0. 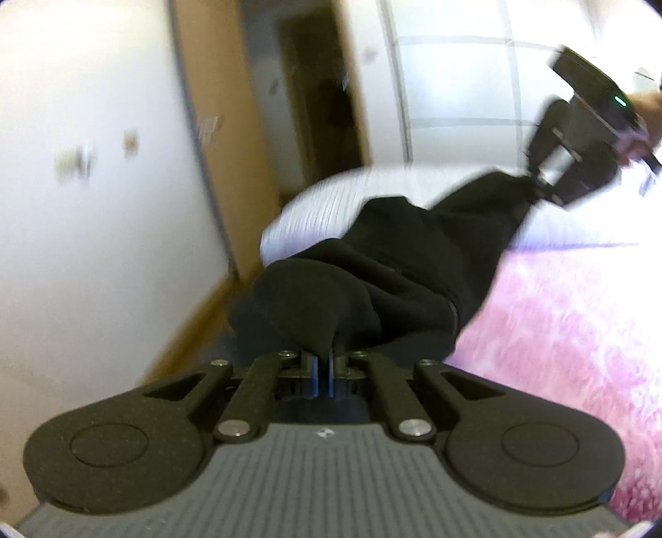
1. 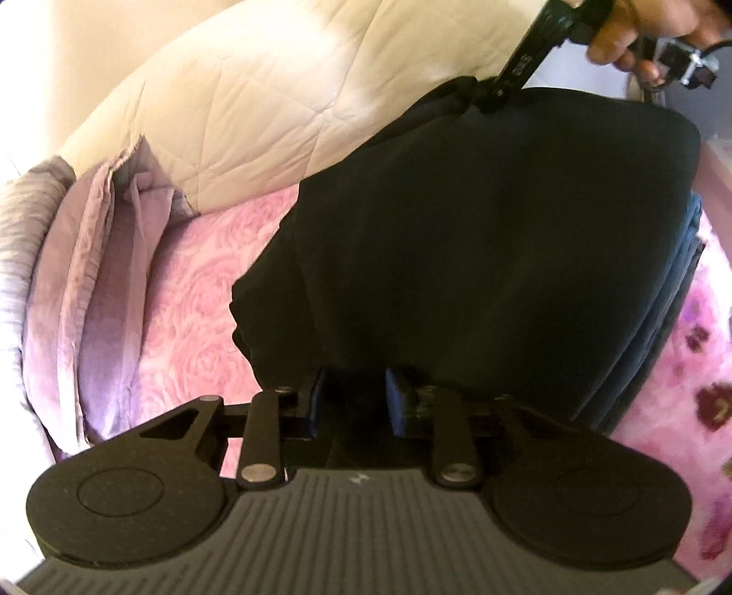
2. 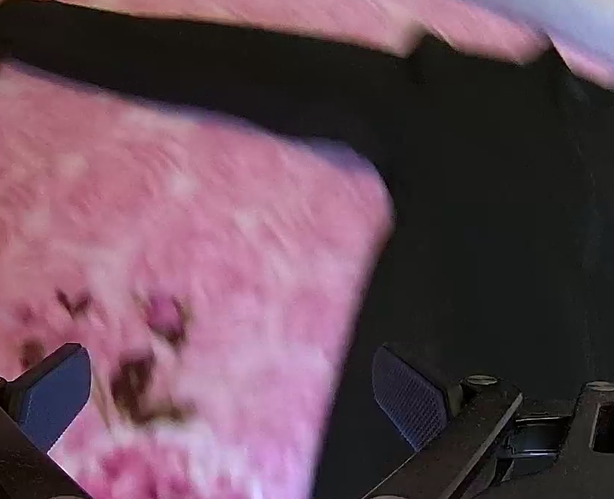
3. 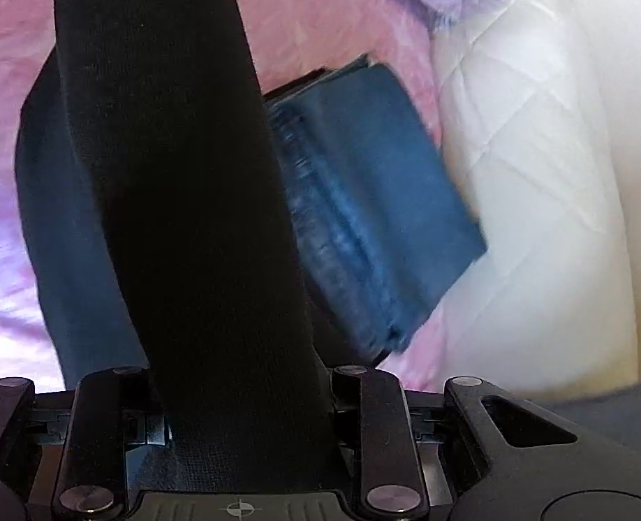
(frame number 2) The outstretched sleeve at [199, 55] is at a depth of nineteen inches.
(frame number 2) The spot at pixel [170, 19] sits nineteen inches from the camera.
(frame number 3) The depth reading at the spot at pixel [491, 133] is thirty-three inches.
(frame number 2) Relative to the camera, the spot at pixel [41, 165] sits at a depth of fifteen inches.
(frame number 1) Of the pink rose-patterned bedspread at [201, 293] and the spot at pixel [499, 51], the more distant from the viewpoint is the pink rose-patterned bedspread at [201, 293].
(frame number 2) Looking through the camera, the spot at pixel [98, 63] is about eighteen inches away.
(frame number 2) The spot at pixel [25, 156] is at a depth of fifteen inches.
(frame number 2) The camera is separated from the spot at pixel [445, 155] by nineteen inches.
